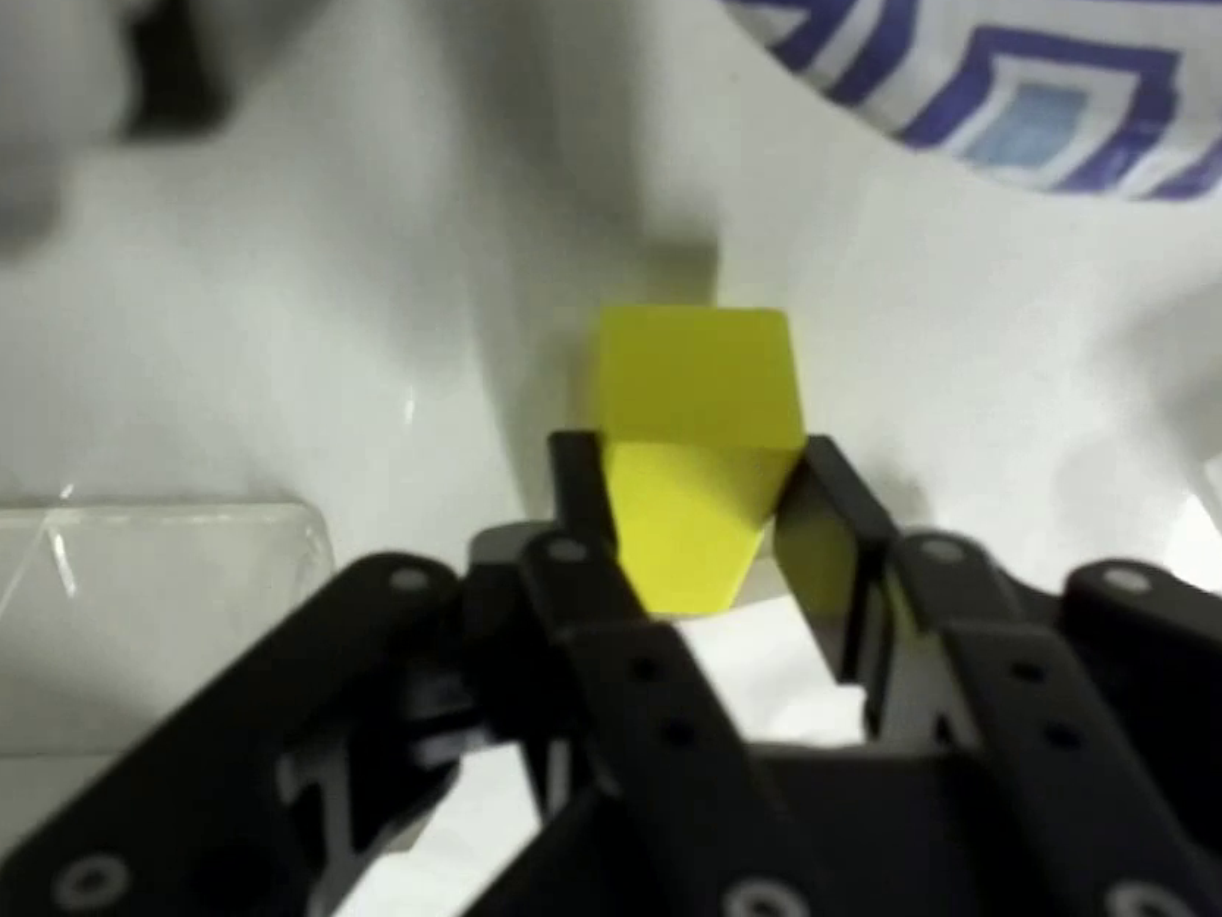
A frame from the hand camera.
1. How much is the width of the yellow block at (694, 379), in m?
About 0.028 m.
